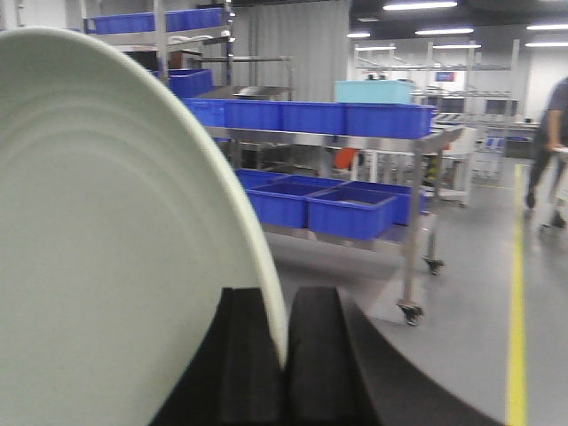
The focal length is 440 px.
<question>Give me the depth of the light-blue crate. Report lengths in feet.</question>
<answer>6.1 feet.</answer>
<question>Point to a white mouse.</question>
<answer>Not found.</answer>
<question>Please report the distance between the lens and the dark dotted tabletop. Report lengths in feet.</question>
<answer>No dark dotted tabletop in this image.</answer>
